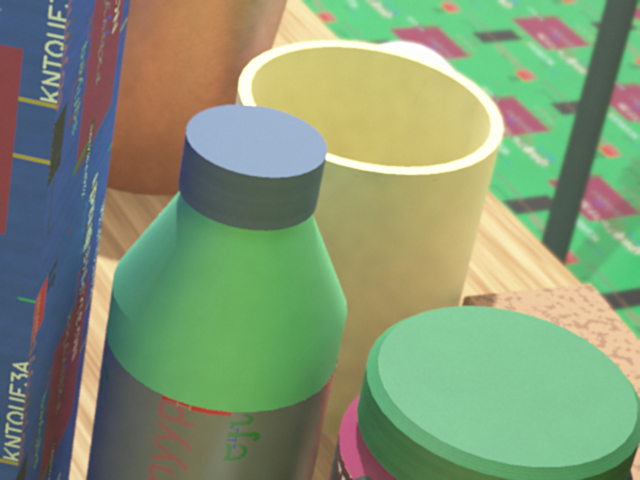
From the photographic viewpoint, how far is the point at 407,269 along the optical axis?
20.34 inches

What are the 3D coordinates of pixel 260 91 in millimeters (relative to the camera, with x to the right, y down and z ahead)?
(-16, -41, 543)

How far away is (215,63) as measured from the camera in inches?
23.82

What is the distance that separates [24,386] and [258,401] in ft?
0.17

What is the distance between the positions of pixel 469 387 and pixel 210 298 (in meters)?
0.06

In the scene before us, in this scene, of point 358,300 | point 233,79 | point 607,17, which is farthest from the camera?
point 607,17

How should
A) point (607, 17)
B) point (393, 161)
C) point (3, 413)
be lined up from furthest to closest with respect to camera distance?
1. point (607, 17)
2. point (393, 161)
3. point (3, 413)

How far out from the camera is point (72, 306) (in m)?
0.44

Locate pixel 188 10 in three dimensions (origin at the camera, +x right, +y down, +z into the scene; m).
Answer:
(-0.039, -0.069, 0.588)

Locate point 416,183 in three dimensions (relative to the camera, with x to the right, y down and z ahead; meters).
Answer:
(0.025, -0.014, 0.501)

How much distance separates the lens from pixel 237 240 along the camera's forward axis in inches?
16.06

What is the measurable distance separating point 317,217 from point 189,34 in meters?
0.11

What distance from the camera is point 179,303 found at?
0.41 m

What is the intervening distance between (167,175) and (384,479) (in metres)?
0.25

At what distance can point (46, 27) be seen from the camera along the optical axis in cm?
35.6

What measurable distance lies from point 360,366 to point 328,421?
20 mm

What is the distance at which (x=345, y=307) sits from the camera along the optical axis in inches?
17.05

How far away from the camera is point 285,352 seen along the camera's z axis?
1.357 ft

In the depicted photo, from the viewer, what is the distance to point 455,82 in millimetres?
549

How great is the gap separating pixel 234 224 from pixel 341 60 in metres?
0.16

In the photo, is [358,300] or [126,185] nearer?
[358,300]

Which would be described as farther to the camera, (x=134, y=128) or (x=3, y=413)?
(x=134, y=128)

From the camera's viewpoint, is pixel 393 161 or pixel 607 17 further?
pixel 607 17
